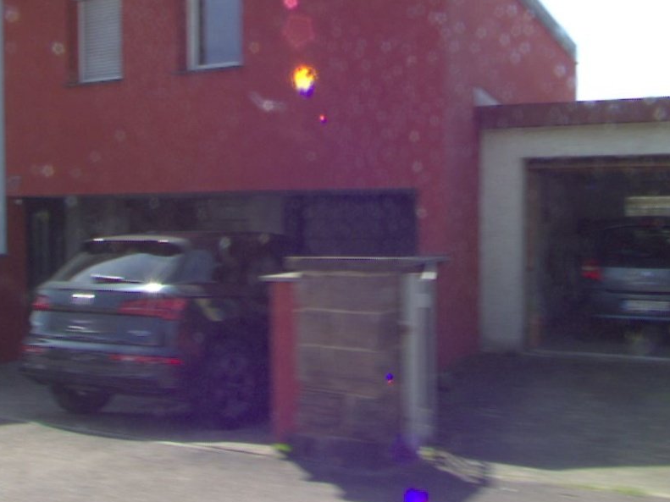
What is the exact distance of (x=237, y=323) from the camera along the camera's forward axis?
6935 millimetres

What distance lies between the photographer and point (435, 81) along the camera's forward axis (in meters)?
8.16

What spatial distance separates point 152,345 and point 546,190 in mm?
6761

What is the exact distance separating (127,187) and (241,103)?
190cm

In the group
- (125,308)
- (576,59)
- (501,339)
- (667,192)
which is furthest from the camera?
(576,59)

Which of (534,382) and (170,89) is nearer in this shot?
(534,382)

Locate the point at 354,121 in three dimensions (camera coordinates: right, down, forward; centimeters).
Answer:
(20, -129, 858)

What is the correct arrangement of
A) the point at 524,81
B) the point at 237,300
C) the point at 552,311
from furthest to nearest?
the point at 552,311
the point at 524,81
the point at 237,300

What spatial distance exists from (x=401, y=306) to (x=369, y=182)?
344 centimetres

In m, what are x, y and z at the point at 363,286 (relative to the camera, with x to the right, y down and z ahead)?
(0.18, 0.21, 5.10)

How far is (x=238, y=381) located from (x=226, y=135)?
3238mm

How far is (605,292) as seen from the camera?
9730 millimetres

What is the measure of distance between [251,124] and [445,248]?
2614mm

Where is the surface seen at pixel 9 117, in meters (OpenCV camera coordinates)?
(-4.29, -1.71, 11.03)

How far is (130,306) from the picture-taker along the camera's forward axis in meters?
6.57

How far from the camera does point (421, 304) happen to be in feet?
17.4

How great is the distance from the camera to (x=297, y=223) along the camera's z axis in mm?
11515

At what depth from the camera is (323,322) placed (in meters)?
5.26

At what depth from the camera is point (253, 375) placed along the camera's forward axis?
729cm

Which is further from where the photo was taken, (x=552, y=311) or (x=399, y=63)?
(x=552, y=311)

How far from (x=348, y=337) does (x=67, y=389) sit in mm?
3457

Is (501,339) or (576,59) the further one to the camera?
(576,59)

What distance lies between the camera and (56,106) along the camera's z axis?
10620 mm
